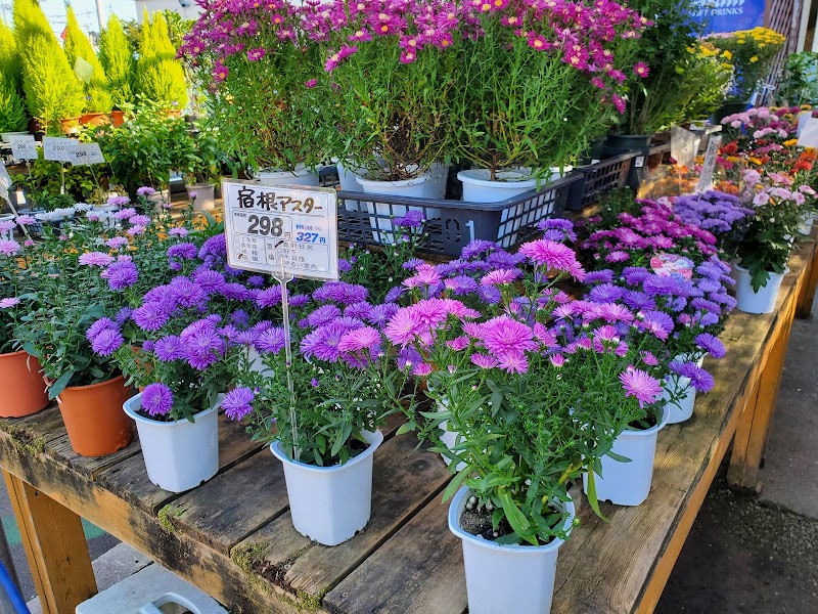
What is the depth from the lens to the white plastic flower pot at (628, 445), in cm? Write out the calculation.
Edges: (659, 413), (637, 506)
Actual size across the view ≈ 14.0 cm
Size in pixels = √((659 − 637)² + (506 − 413)²) = 96 px
Focal length ≈ 630 px
Depth = focal length × actual size / size in pixels = 630 × 14.0 / 96 = 91.9 cm
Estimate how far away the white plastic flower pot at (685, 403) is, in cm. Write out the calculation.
Edges: (685, 356), (672, 424)
Actual size across the view ≈ 12.8 cm
Size in pixels = √((685 − 672)² + (424 − 356)²) = 69 px
Depth = focal length × actual size / size in pixels = 630 × 12.8 / 69 = 116.9 cm
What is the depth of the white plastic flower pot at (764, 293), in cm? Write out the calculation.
Edges: (735, 269), (788, 269)
Actual size across the view ≈ 15.2 cm
Size in pixels = 788 − 735 = 53 px
Depth = focal length × actual size / size in pixels = 630 × 15.2 / 53 = 180.7 cm
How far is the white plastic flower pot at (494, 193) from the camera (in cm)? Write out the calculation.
Edges: (458, 179), (535, 179)
Actual size across the view ≈ 16.9 cm
Size in pixels = 535 − 458 = 77 px
Depth = focal length × actual size / size in pixels = 630 × 16.9 / 77 = 138.3 cm
